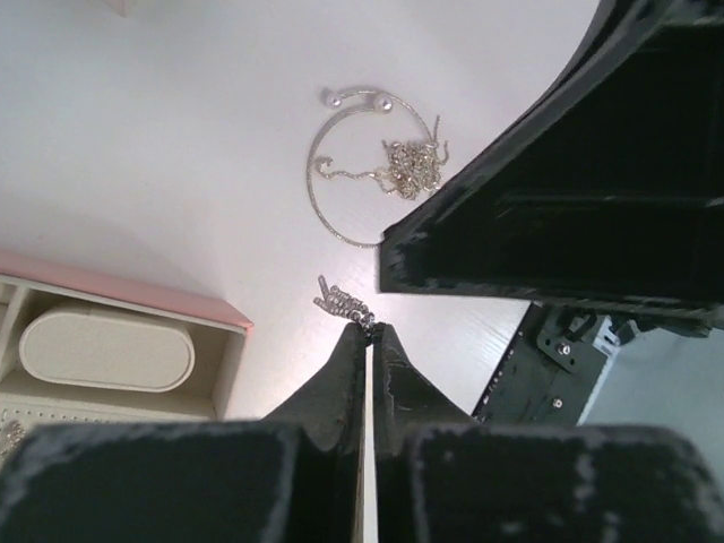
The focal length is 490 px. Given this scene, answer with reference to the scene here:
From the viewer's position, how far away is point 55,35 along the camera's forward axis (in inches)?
10.84

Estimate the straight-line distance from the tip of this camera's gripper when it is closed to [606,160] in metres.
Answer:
0.080

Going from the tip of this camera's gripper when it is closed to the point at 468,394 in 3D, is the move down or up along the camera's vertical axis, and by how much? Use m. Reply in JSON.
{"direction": "down", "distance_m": 0.089}

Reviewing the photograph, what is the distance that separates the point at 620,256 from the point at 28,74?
12.22 inches

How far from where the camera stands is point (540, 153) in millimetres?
112

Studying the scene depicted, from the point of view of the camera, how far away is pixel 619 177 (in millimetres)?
108

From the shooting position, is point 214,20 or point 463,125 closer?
point 214,20

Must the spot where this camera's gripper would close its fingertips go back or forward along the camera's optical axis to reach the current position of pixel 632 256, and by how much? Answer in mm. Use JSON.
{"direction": "back", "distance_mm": 39}

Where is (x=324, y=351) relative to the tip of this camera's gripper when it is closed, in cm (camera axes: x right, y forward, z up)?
(-3.1, 21.2, -4.1)

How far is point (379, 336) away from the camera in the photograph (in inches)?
5.06

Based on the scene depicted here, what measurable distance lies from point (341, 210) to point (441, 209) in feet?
0.797

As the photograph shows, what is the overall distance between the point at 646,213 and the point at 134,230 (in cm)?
28.1

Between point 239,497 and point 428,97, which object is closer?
point 239,497

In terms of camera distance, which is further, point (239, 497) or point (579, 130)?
point (579, 130)

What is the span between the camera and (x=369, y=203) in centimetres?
36.6

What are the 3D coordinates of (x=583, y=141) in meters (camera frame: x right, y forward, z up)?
(0.050, 0.109, 0.029)

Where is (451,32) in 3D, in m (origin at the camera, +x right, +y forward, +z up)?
(0.072, 0.384, 0.190)

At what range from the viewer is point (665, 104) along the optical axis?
103 millimetres

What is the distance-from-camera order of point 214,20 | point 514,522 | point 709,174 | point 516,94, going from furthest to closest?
point 516,94 → point 214,20 → point 709,174 → point 514,522

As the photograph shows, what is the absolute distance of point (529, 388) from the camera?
447 millimetres

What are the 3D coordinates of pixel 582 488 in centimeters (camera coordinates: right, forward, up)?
(1.4, 3.0, -1.4)

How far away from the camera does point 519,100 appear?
41.8 cm

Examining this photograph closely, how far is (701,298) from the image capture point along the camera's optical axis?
0.106 meters

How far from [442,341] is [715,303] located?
30.6cm

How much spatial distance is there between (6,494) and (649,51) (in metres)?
0.125

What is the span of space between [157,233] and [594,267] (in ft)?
0.874

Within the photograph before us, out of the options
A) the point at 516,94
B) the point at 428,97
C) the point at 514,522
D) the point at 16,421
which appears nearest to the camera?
the point at 514,522
